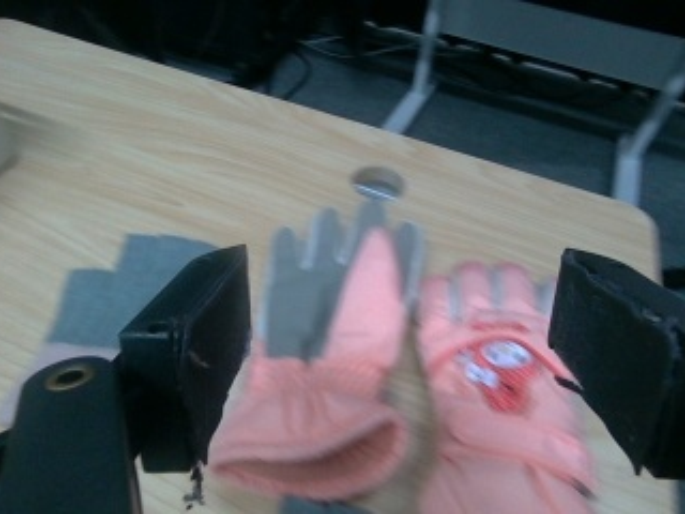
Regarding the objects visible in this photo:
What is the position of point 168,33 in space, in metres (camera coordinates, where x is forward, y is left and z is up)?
(1.484, 0.552, 0.711)

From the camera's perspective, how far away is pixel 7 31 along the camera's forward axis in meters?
0.580

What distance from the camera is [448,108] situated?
1.685 m

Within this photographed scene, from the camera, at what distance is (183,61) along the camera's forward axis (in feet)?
5.257

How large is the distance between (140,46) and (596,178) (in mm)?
1481

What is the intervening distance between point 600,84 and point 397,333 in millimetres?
1967

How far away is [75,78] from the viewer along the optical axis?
1.704 ft

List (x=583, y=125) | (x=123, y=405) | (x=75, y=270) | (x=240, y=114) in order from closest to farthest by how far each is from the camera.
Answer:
(x=123, y=405) < (x=75, y=270) < (x=240, y=114) < (x=583, y=125)

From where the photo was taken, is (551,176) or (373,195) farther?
(551,176)

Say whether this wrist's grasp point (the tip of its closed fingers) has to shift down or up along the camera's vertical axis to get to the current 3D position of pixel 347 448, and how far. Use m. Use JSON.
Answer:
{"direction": "down", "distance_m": 0.088}

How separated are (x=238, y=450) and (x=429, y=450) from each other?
0.368 feet

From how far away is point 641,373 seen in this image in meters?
0.071

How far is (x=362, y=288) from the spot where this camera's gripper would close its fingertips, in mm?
178

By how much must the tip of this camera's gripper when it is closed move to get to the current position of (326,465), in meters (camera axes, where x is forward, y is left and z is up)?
(0.118, 0.020, -0.097)

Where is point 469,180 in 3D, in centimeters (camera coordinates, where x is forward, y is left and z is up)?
(44.5, -12.3, 7.3)

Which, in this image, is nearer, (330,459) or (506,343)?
(330,459)

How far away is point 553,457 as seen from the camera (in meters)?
0.220

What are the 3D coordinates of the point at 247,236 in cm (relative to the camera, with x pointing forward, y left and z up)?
(37.9, 7.6, 1.6)

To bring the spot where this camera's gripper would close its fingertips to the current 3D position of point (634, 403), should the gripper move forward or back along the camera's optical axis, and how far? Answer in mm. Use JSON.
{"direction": "back", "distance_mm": 39}

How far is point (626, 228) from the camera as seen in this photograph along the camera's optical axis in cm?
41.3

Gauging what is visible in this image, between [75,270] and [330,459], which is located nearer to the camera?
[330,459]

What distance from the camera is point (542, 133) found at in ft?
5.307

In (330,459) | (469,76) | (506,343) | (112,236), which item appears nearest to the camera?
(330,459)

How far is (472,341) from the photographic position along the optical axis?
0.906 feet

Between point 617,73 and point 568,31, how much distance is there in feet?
0.669

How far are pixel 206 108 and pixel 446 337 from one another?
364 mm

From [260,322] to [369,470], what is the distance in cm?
10.9
